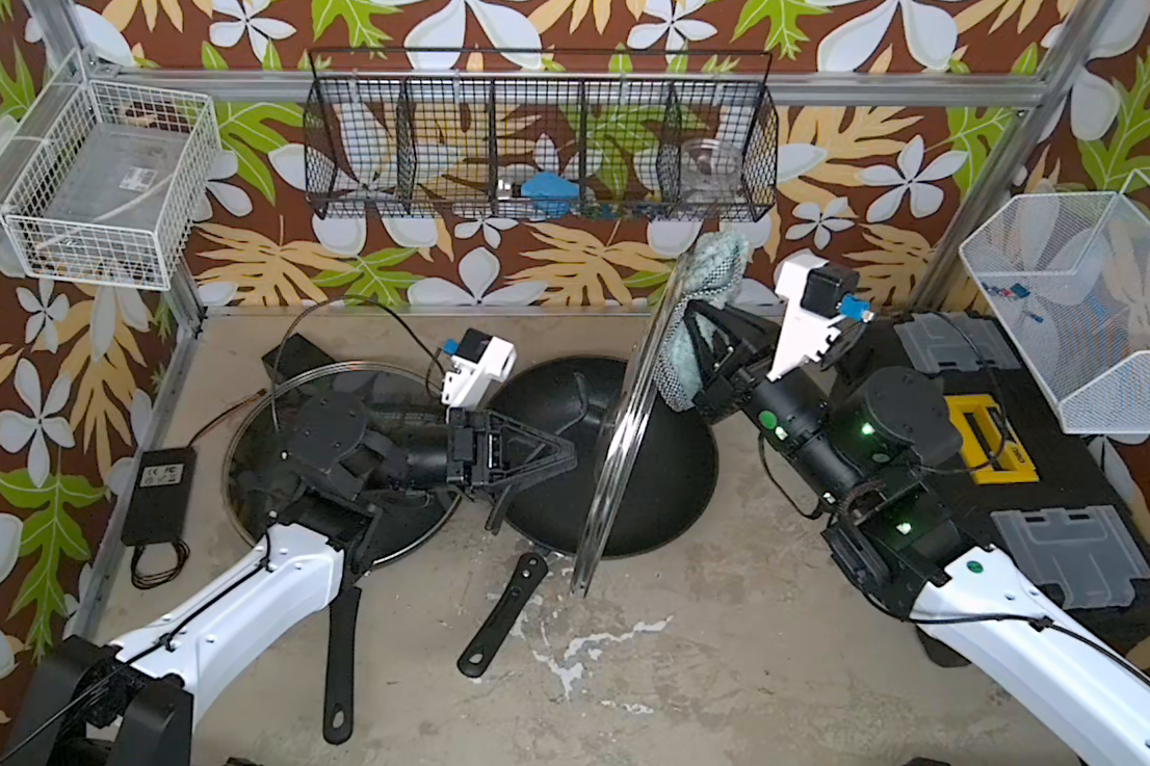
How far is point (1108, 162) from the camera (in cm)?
86.9
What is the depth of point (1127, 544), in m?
0.778
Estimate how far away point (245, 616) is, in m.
0.511
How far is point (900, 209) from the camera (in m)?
1.125
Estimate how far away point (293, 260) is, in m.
1.202
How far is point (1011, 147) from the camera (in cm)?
100.9
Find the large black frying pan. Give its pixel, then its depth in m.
(354, 455), 0.580 m
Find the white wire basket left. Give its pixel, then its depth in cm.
(108, 185), 87.3 cm
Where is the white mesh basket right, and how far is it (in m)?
(1130, 320), 0.834 m
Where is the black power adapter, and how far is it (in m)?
(161, 499), 1.000 m
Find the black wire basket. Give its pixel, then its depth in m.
(500, 137), 0.993 m
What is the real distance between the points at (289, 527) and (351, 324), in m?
0.670
